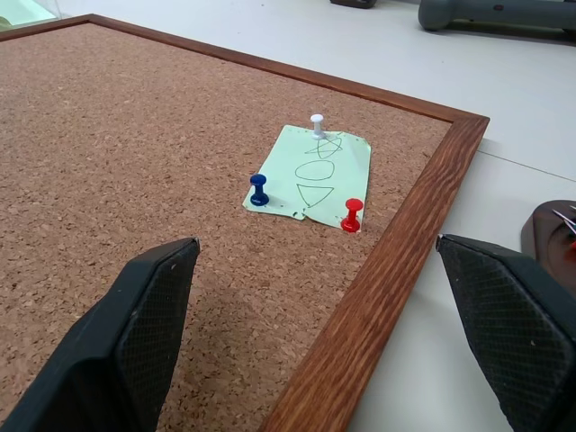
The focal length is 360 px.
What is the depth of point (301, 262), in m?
0.13
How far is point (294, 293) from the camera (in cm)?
11.6
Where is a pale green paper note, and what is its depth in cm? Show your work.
Pixel: (313, 173)
Edges: (263, 165), (366, 184)
Apparent size = sqrt((366 - 263)^2 + (184 - 165)^2) = 105 px
True size: about 4.9 cm
Distance from the camera = focal length * true size / apparent size = 360 * 4.9 / 105 = 16.8 cm
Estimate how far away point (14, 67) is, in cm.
25.4
